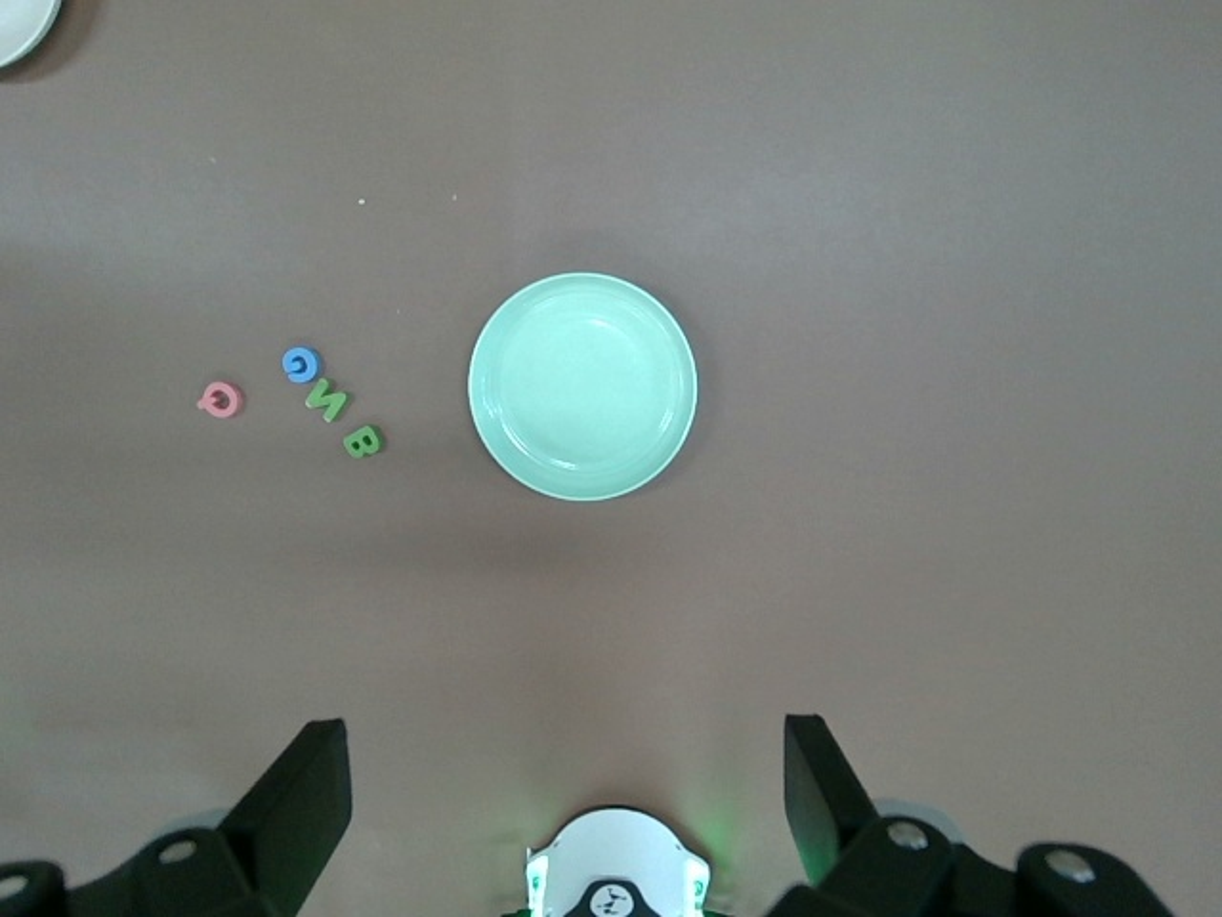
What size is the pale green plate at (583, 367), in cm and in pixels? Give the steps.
Physical size ≈ 19.8 cm
Edge pixels: (468, 386), (695, 386)
Apparent size = 695 - 468 = 227 px
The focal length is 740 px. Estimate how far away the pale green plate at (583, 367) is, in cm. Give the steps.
Depth = focal length · physical size / apparent size = 740 · 19.8 / 227 = 64.5 cm
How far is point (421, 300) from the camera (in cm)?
65.6
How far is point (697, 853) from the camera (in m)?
0.757
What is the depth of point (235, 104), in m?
0.630
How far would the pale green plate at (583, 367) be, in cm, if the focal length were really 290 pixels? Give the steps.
Depth = focal length · physical size / apparent size = 290 · 19.8 / 227 = 25.3 cm
